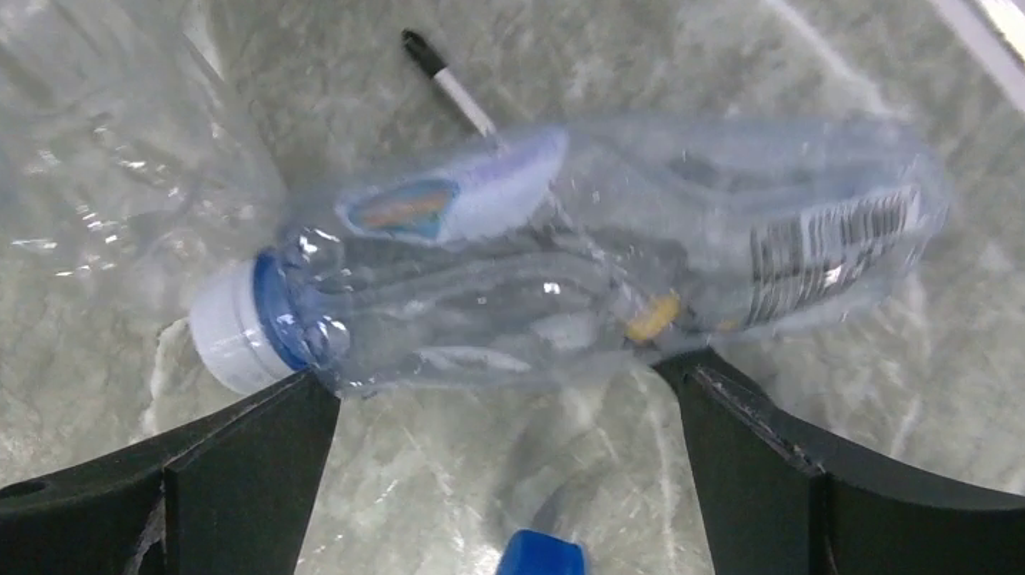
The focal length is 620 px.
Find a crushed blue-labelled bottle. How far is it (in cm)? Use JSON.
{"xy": [548, 251], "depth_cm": 15.1}
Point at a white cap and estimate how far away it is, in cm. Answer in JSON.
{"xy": [233, 344], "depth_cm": 13.7}
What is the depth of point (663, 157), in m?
0.164
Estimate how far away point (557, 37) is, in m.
0.171
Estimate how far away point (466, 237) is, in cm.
14.8
